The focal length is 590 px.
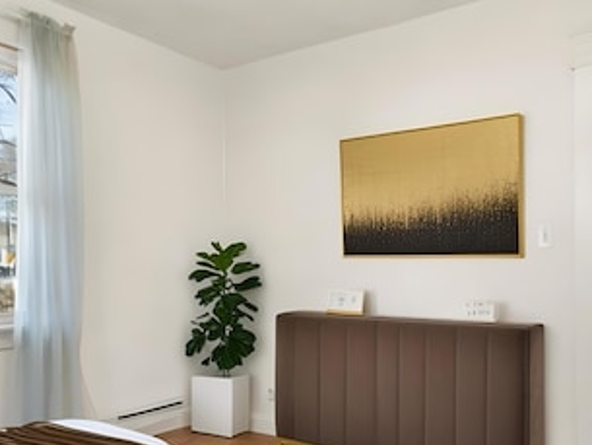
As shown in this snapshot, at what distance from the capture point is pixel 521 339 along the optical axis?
2.81 metres

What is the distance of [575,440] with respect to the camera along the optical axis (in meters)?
2.90

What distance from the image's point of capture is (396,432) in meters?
3.14

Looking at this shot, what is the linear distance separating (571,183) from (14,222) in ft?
9.86

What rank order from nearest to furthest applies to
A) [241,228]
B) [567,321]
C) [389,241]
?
[567,321]
[389,241]
[241,228]

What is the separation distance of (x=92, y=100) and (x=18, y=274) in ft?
3.90

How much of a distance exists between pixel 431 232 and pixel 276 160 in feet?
4.32

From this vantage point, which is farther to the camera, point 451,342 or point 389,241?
point 389,241

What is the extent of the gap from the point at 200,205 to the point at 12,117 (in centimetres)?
142

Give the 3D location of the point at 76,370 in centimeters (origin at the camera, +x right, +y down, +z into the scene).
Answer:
(-124, 84, 326)

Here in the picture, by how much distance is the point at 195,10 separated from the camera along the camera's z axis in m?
3.55

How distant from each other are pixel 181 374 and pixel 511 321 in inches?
90.5

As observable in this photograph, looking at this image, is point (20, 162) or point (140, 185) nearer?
point (20, 162)

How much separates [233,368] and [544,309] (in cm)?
219

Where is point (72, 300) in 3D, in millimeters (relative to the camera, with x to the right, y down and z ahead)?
(-1254, 444, 3286)

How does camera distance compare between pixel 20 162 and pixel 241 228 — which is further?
pixel 241 228

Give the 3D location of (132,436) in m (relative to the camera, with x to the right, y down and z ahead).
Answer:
(-0.63, 0.83, 2.22)

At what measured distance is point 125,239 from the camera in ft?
12.5

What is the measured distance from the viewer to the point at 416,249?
3541mm

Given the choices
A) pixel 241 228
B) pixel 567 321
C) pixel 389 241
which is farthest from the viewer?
pixel 241 228

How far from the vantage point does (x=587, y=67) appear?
3.03m

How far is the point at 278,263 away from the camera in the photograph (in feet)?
13.8

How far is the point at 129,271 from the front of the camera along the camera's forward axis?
3.83 metres
